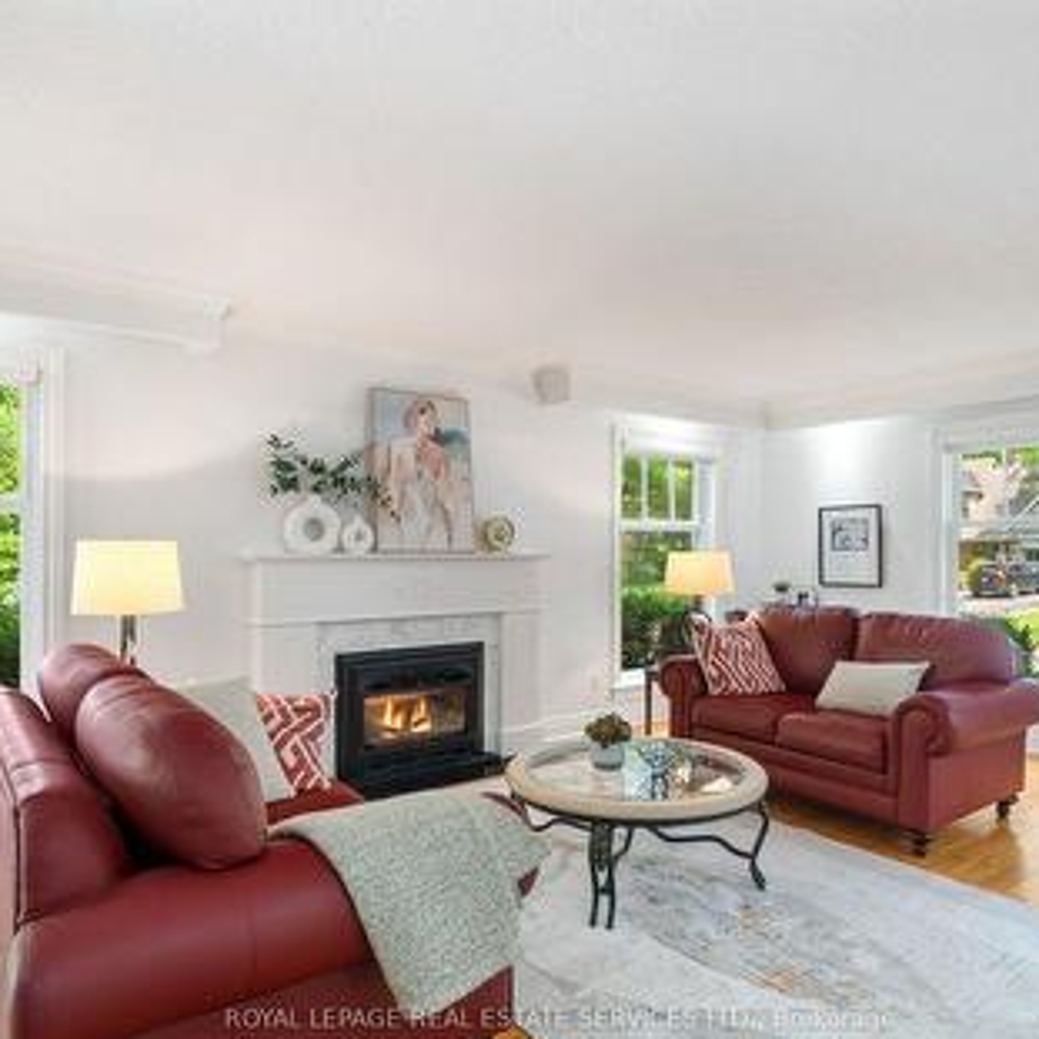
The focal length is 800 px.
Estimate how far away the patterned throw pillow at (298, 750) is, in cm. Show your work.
Endpoints: (294, 694), (294, 792)
Real size: about 34.1 cm
Size in pixels = 792 - 694 = 98 px
Distance = focal length * real size / size in pixels = 800 * 34.1 / 98 = 278.4 cm
